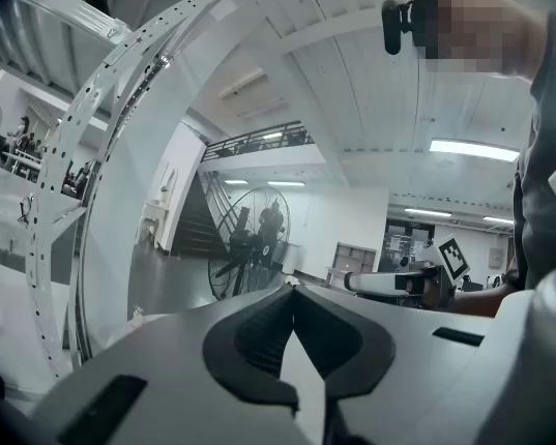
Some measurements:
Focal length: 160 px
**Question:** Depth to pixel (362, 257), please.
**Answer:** Approx. 290.1cm

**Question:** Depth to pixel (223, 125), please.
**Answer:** Approx. 530.0cm

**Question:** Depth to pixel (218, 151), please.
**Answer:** Approx. 484.5cm

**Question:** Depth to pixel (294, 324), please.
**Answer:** Approx. 10.7cm

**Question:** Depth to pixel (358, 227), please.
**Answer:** Approx. 308.3cm

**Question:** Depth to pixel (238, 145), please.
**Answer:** Approx. 437.4cm

